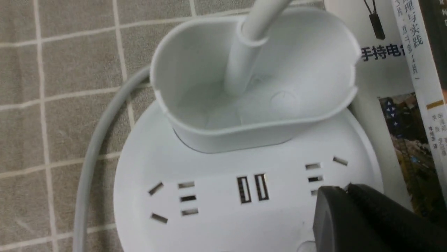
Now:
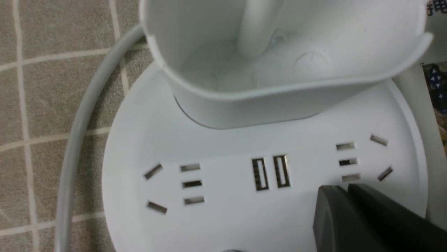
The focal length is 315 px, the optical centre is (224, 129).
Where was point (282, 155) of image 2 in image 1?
[262, 174]
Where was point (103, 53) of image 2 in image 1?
[112, 91]
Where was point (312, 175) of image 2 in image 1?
[286, 190]
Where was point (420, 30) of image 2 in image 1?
[352, 83]
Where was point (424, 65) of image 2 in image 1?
[380, 99]
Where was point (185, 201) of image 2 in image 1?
[183, 212]
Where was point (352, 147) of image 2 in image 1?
[318, 166]
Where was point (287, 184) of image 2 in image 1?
[267, 198]
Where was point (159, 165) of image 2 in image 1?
[160, 183]
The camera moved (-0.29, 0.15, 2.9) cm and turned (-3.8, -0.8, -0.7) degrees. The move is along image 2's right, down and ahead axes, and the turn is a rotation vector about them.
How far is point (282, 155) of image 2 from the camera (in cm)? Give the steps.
Same point in image 1: (262, 174)
Lens distortion: small
With the camera's turn undone = (262, 174) rotated by (3.8, 0.8, 0.7) degrees = (266, 153)
Shift in x = 266 - 282 = -16 px
Pixels from centre = 266 - 224 = 42 px
Depth = (focal length × move right - pixels from centre × move ahead) / shift = (315 × (-0.29) - 42 × 2.9) / (-16) = (-91.35 - 121.8) / (-16) = -213.15 / (-16) = 13.3 cm
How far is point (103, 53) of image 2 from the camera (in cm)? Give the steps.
Same point in image 1: (112, 91)
Lens distortion: small
With the camera's turn undone = (112, 91) rotated by (3.8, 0.8, 0.7) degrees = (116, 68)
Shift in y = 68 - 53 = 15 px
Pixels from centre = 68 - 129 = -61 px
Depth = (focal length × move down - pixels from centre × move ahead) / shift = (315 × 0.15 - (-61) × 2.9) / 15 = (47.25 - (-176.9)) / 15 = 224.15 / 15 = 14.9 cm
